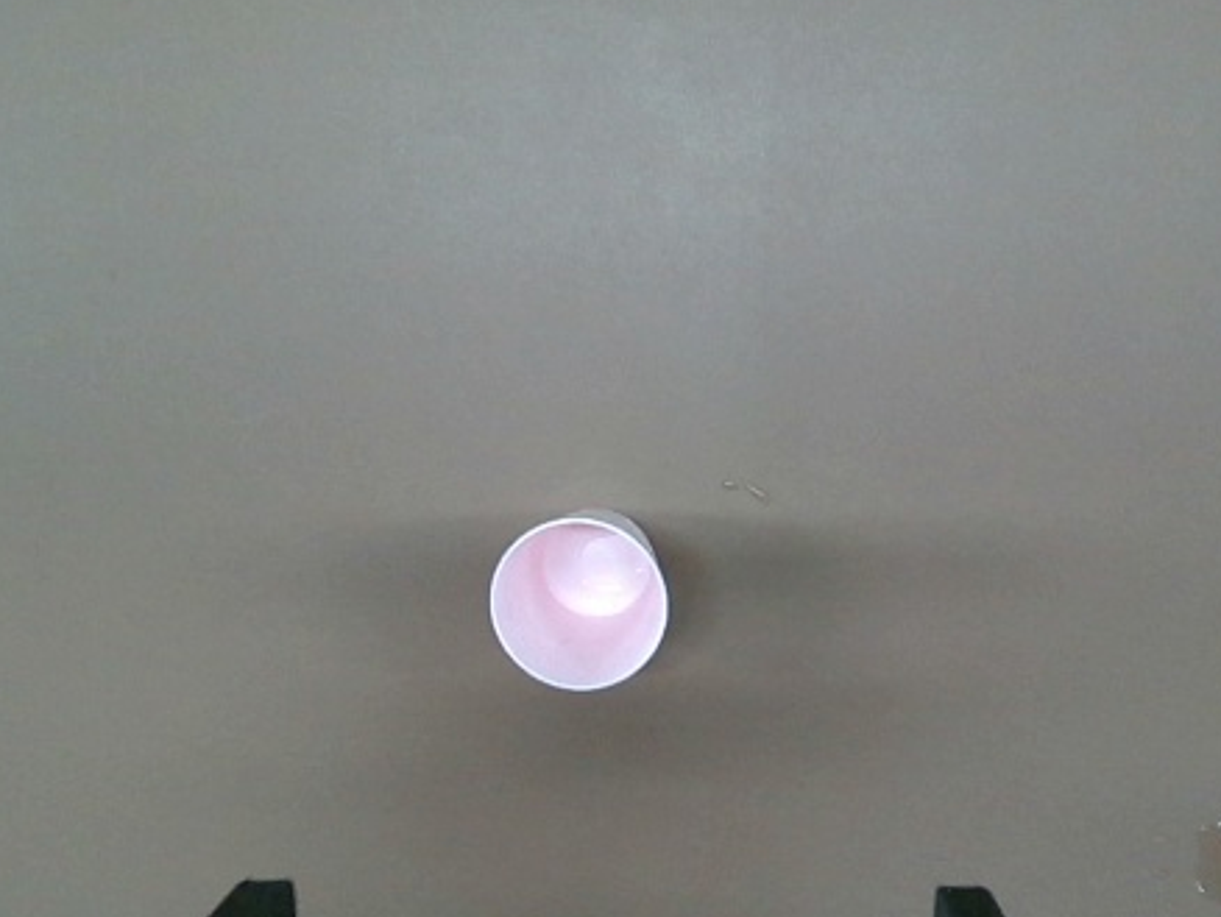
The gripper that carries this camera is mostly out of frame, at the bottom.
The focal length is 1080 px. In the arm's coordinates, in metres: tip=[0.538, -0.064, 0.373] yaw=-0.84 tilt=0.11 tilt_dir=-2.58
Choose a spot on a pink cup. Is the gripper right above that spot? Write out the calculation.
Pink cup: at (584, 603)
Where the gripper would land: (682, 478)
Error right in the image: about -0.050 m
Error up in the image: about -0.062 m
Image right, in the arm's axes = (cos(yaw), sin(yaw)) = (cos(-0.84), sin(-0.84)) = (0.667, -0.745)
Image up, in the arm's axes = (-sin(yaw), cos(yaw)) = (0.745, 0.667)
Move = error right * image right + error up * image up = -0.050 * (0.667, -0.745) + (-0.062) * (0.745, 0.667) = (-0.080, -0.004) m
Target = tip + move = (0.538, -0.064) + (-0.080, -0.004) = (0.458, -0.068) m
Length of the move = sqrt((-0.080)^2 + (-0.004)^2) = 0.080 m
Lined up (within 0.02 m)? 0.080 >= 0.02, so no
